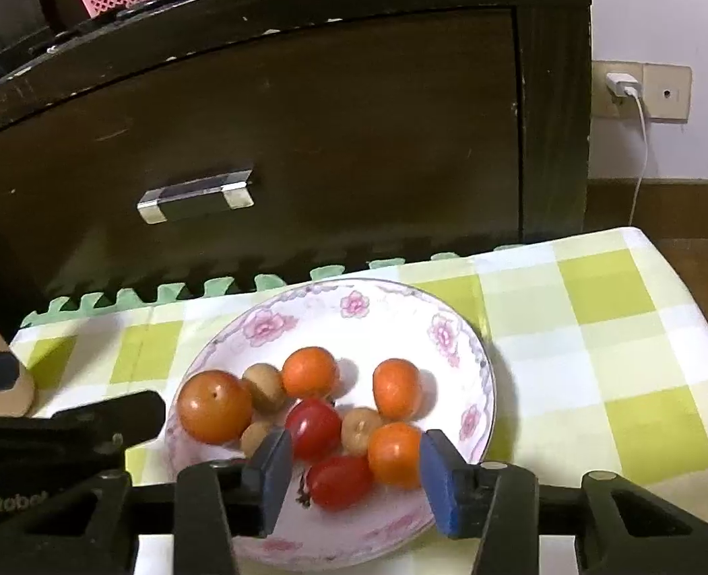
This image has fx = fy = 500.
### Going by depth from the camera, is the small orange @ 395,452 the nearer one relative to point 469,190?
yes

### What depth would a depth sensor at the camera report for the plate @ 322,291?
32.5 cm

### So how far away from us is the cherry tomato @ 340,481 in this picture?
22.9 cm

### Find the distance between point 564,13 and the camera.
24.4 cm

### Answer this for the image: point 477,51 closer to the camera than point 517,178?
yes

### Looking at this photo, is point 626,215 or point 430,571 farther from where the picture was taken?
point 626,215

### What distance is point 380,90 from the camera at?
29.5 cm

